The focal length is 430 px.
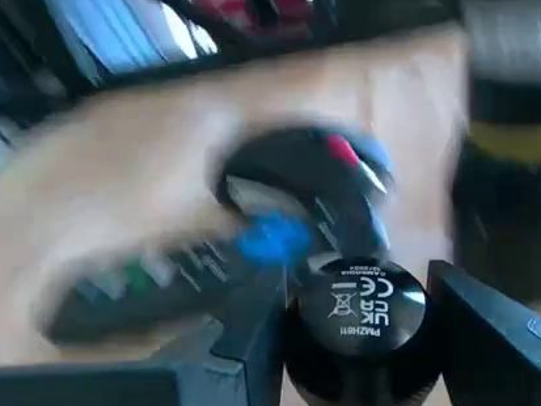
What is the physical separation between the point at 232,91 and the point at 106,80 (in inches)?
8.03

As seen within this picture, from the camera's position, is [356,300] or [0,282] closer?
[356,300]

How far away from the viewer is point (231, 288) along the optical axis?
156mm

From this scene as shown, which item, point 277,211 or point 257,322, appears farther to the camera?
point 277,211

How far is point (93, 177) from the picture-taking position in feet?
1.113

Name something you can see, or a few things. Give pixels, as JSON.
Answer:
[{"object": "yellow ring", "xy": [523, 143]}]

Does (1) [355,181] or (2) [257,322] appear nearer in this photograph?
(2) [257,322]

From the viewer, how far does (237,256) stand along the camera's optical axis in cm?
16.5

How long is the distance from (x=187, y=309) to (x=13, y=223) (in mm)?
203

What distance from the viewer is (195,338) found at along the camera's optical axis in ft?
0.224

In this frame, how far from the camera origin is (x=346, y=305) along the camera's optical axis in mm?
84

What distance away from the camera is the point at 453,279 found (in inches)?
3.44

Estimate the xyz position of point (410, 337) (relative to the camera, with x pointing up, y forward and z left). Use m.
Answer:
(-0.026, 0.078, -0.027)

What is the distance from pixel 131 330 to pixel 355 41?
0.412 m

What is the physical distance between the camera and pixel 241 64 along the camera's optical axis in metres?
0.511

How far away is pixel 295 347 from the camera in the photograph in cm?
8.7

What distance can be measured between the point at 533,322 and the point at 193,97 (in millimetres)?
434

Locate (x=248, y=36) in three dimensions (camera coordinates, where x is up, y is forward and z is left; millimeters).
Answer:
(191, 491, 24)
